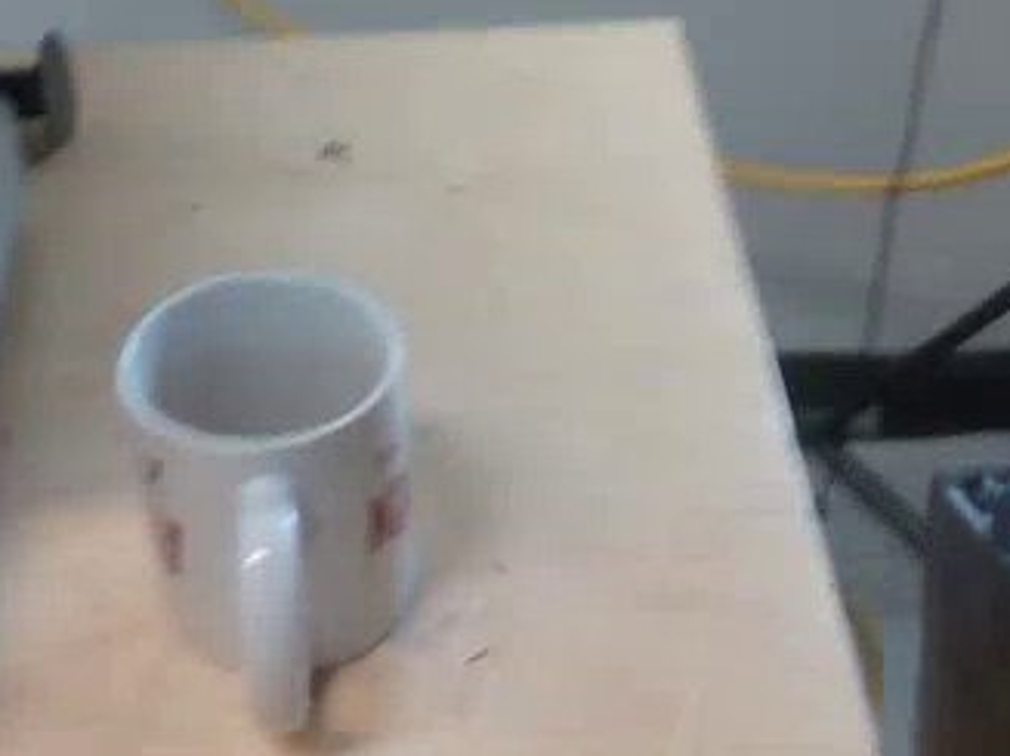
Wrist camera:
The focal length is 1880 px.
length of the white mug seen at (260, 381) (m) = 0.136
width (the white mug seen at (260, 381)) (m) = 0.075
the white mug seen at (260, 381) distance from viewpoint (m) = 0.588
